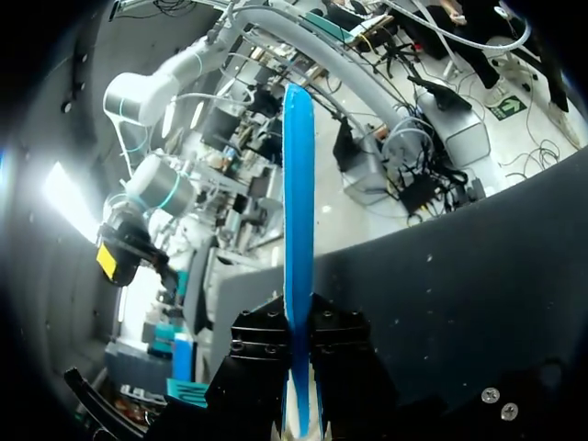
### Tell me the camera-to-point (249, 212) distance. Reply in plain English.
Approximately 2.21 m.

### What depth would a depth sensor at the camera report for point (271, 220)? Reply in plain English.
Somewhere near 2.08 m.

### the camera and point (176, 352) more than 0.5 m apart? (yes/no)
Yes

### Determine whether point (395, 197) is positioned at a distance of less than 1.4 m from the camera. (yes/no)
Yes

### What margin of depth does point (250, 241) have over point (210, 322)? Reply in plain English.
1.38 m, approximately.

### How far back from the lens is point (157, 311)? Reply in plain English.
Somewhere near 3.00 m.

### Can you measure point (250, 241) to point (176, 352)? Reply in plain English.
About 1.66 m apart.

